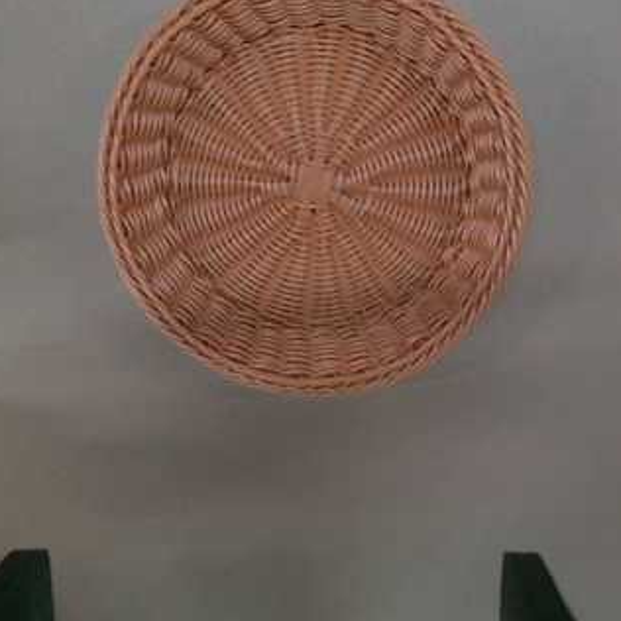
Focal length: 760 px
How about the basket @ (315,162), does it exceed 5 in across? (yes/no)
yes
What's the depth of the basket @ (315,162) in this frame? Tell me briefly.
Somewhere near 21.9 in.
